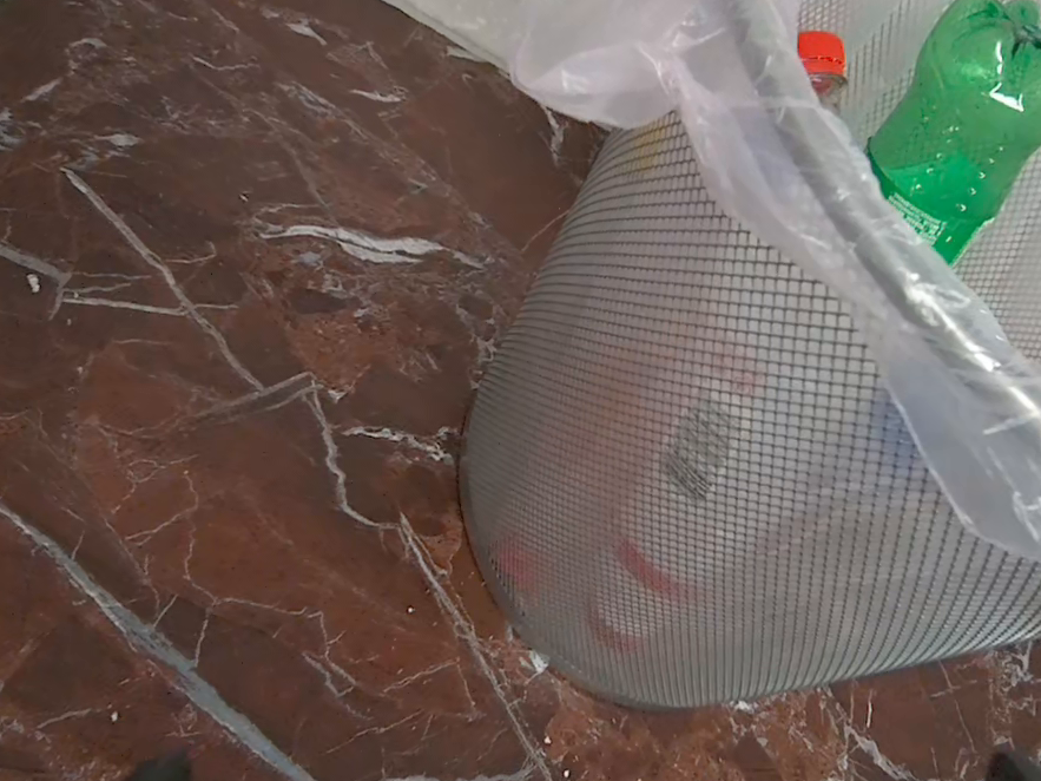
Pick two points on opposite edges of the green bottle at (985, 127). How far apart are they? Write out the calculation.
Actual span ≈ 5.4 cm
Endpoints: (914, 78), (1028, 157)
Span in the image = √((1028 − 914)² + (157 − 78)²) = 139 px
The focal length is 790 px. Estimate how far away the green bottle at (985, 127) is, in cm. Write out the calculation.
Distance = focal length × actual span / span in the image = 790 × 5.4 / 139 = 30.7 cm
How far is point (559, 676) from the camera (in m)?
0.378
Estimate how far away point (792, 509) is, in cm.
22.5
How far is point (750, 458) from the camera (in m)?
0.226
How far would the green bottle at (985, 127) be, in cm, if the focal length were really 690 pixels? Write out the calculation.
Distance = focal length × actual span / span in the image = 690 × 5.4 / 139 = 26.8 cm
